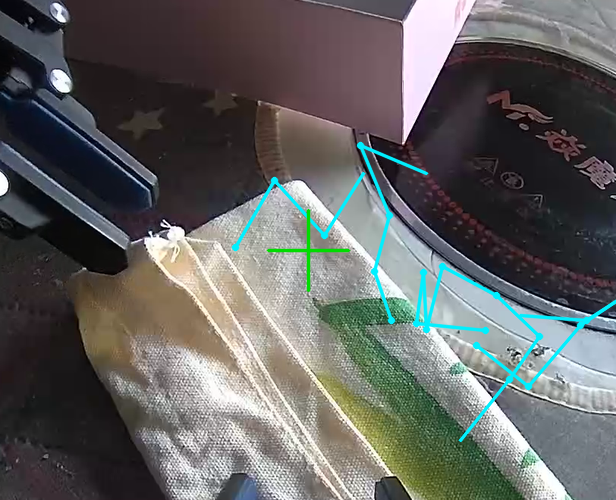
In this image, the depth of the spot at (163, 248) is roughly 0.187 meters.
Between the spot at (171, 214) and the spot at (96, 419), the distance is 0.099 meters.
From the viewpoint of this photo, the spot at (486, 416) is 0.168 meters away.
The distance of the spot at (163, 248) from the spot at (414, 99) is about 0.139 meters.
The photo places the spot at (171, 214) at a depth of 0.245 meters.
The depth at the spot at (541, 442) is 0.177 meters.
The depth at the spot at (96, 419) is 0.179 meters.
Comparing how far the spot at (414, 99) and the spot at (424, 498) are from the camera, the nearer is the spot at (424, 498).
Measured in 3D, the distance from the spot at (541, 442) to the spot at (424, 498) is 0.053 meters.
